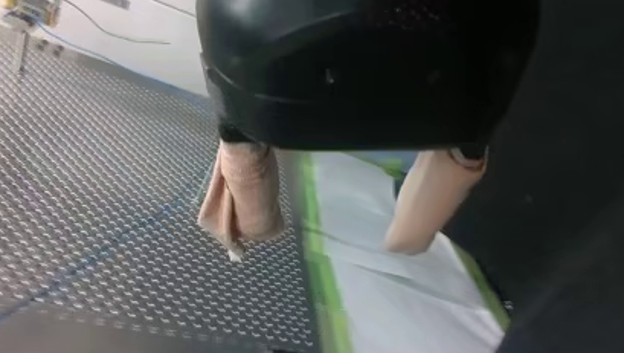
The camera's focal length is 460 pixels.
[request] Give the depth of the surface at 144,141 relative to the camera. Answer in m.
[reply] It's 0.843 m away.
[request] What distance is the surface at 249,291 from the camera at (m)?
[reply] About 0.665 m.
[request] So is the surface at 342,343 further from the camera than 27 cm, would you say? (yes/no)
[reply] Yes.
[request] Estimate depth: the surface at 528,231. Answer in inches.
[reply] 36.6 in.
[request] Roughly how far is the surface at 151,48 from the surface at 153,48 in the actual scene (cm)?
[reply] roughly 0.6 cm
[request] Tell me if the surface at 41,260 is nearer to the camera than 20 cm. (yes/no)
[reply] No.
